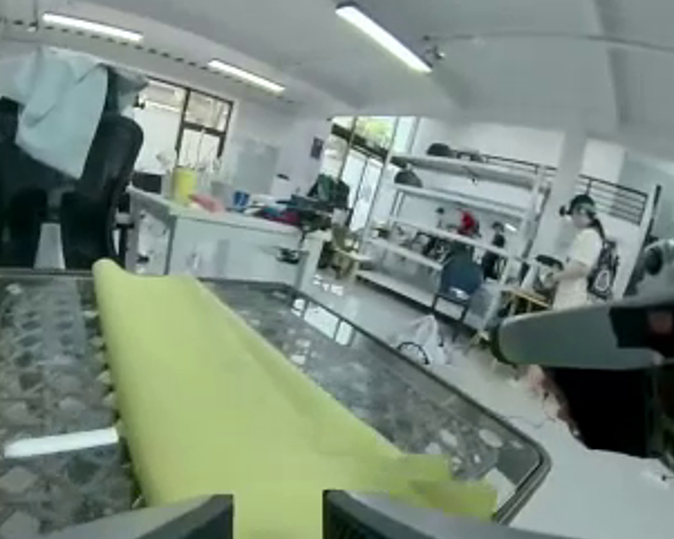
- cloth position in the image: <218, 381>
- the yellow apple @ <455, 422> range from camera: No yellow apple in this image
